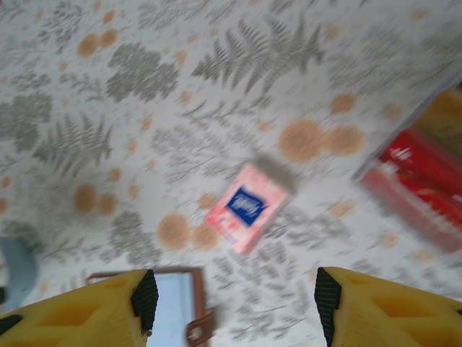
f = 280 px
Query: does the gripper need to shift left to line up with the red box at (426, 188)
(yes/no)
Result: no
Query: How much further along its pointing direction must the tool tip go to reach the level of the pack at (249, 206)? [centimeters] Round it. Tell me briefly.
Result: Along the tool axis, the pack at (249, 206) sits beyond the tool tip by 16 cm.
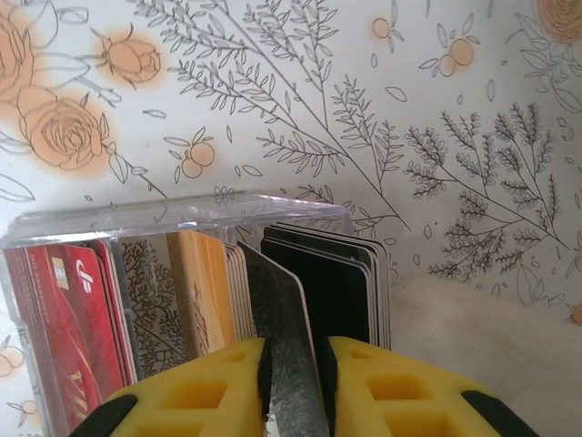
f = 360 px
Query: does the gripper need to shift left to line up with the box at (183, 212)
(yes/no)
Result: yes
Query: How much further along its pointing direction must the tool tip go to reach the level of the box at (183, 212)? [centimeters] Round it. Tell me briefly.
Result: Along the tool axis, the box at (183, 212) sits beyond the tool tip by 5 cm.
